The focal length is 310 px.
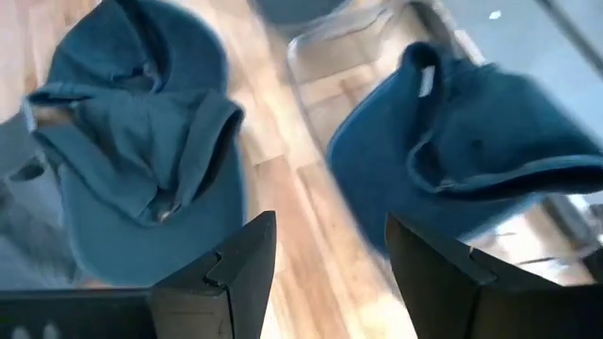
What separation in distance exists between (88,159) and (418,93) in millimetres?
329

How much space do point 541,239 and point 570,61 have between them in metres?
1.62

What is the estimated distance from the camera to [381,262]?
12.38 inches

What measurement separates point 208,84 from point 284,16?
0.13 meters

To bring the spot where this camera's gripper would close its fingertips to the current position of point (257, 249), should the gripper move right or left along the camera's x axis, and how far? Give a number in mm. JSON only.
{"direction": "left", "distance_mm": 23}

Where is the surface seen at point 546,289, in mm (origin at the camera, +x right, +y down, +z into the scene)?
(36, 18, 45)

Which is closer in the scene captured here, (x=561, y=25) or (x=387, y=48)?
(x=387, y=48)

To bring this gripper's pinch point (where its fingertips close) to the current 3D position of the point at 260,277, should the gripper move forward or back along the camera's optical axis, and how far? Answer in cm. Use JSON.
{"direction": "back", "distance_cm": 2.8}

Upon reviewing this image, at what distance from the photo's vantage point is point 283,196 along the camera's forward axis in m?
0.34

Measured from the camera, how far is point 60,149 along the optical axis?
0.894 feet

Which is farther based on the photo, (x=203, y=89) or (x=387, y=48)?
(x=387, y=48)

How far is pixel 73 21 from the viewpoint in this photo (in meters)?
0.42

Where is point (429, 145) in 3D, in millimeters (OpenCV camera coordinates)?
(119, -24, 294)

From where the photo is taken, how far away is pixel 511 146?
24.5 centimetres

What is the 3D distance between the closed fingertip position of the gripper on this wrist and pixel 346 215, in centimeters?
22.7

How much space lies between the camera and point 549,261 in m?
0.32

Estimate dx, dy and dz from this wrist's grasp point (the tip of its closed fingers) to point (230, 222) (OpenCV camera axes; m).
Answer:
(-0.085, 0.032, 0.189)

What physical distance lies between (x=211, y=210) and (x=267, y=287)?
23.2 cm

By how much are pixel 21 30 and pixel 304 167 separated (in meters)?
0.44

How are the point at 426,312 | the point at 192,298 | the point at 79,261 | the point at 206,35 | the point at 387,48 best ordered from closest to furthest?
1. the point at 192,298
2. the point at 426,312
3. the point at 79,261
4. the point at 206,35
5. the point at 387,48

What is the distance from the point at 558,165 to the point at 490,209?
5.4cm

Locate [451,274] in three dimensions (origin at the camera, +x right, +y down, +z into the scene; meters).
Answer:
(0.032, 0.023, 0.067)

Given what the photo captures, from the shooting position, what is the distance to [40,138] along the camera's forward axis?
0.27 metres

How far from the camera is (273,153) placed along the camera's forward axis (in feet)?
1.17

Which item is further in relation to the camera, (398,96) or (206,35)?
(206,35)

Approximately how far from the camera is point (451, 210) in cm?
25.7

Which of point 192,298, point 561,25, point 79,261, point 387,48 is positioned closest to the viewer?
point 192,298
